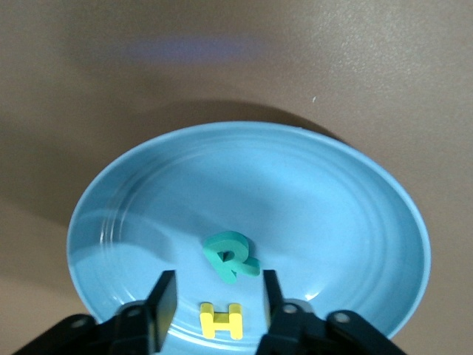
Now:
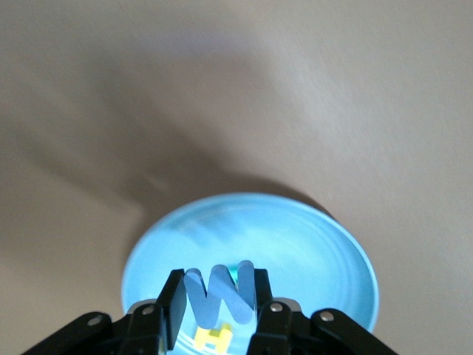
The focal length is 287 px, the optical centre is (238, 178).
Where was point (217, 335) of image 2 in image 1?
[226, 320]
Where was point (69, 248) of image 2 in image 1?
[18, 260]
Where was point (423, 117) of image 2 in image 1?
out of view
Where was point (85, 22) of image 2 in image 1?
out of view
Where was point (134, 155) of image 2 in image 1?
[21, 126]
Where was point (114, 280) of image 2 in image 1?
hidden
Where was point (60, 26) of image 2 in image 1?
out of view
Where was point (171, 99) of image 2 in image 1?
[19, 23]
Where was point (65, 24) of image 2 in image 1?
out of view
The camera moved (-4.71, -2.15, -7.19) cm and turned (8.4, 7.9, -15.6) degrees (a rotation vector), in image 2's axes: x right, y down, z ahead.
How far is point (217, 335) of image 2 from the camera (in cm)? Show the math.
In image 1: (226, 320)
Lens distortion: small
Without the rotation = (226, 320) rotated by (-8.4, -7.9, 15.6) degrees = (135, 366)
Shift in x = 135 - 217 = -82 px
Pixels from centre = 135 - 238 = -103 px
Depth = (focal length · move right - pixels from centre · move ahead) / shift = (287 · (-4.71) - (-103) · (-7.19)) / (-82) = (-1351.77 - 740.57) / (-82) = -2092.34 / (-82) = 25.5 cm
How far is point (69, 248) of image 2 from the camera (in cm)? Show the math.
In image 1: (18, 260)
Lens distortion: small
Without the rotation = (18, 260) rotated by (-8.4, -7.9, 15.6) degrees = (-88, 241)
Shift in x = -88 - 69 = -157 px
Pixels from centre = -88 - 238 = -326 px
Depth = (focal length · move right - pixels from centre · move ahead) / shift = (287 · (-4.71) - (-326) · (-7.19)) / (-157) = (-1351.77 - 2343.94) / (-157) = -3695.71 / (-157) = 23.5 cm
